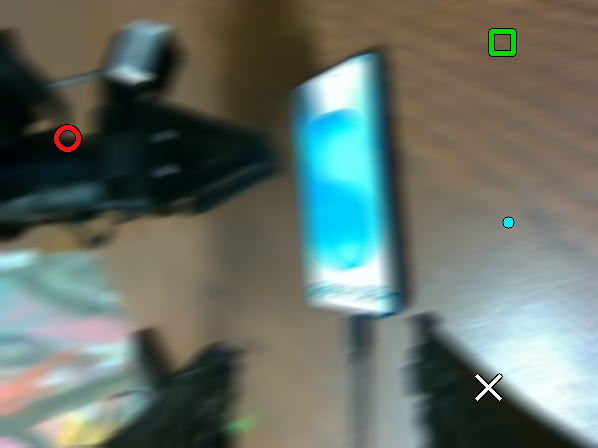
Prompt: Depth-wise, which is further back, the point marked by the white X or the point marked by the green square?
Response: point marked by the green square

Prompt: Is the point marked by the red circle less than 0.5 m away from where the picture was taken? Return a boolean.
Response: true

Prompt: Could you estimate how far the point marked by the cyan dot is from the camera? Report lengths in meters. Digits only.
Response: 0.186

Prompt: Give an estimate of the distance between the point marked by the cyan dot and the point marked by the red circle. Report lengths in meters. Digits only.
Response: 0.277

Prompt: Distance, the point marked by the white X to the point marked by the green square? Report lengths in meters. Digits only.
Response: 0.171

